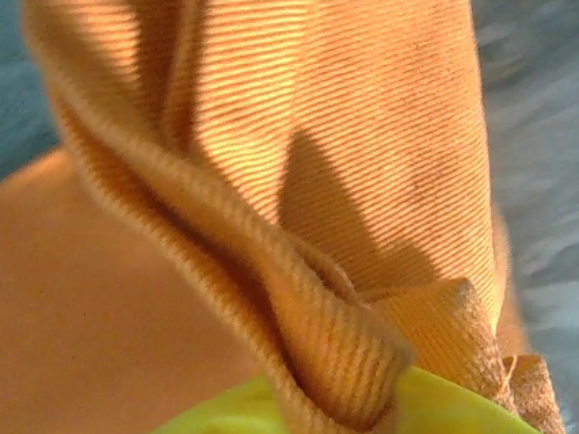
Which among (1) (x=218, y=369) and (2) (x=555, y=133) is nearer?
(2) (x=555, y=133)

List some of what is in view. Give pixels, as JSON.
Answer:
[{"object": "orange cloth", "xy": [300, 113]}]

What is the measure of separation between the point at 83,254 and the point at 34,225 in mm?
29

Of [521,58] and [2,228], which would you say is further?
[2,228]

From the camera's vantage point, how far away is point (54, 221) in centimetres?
25.0

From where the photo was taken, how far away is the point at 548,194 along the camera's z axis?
18.9 centimetres

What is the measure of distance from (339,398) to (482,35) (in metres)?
0.165

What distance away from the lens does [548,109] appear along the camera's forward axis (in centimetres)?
18.6

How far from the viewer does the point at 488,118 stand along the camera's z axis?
7.61 inches

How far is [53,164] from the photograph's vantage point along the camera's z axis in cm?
24.8

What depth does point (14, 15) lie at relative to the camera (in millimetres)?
258

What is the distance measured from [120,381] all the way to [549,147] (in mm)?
206

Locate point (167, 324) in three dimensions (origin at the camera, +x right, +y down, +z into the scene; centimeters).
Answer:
(-5.2, 4.6, 23.4)

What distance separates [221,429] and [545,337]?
163 mm

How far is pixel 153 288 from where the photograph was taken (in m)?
0.236

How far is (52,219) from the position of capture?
0.251 metres

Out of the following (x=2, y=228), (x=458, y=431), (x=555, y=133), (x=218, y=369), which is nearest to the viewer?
(x=458, y=431)

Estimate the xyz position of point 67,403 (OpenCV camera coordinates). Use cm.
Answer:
(-10.2, 8.6, 25.6)
